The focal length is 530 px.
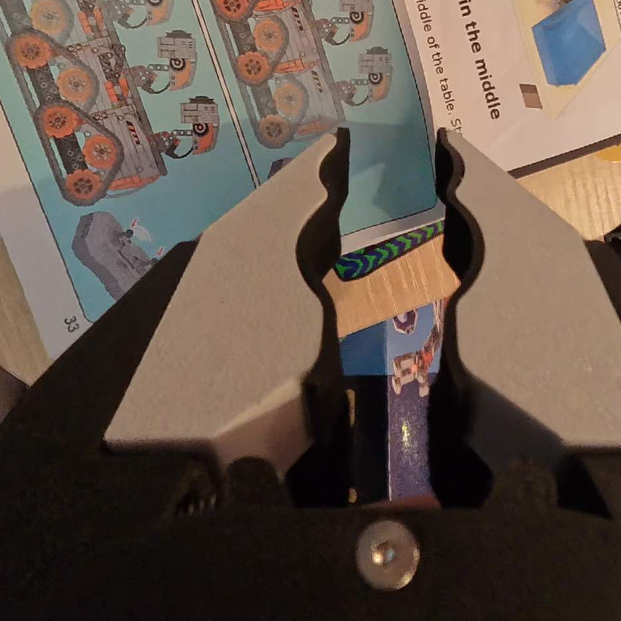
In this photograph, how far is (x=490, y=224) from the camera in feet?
0.304

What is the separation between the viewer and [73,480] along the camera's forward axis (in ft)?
0.228

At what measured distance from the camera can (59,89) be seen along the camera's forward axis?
0.468 ft

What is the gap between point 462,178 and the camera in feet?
0.338

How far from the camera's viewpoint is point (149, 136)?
14.8 cm
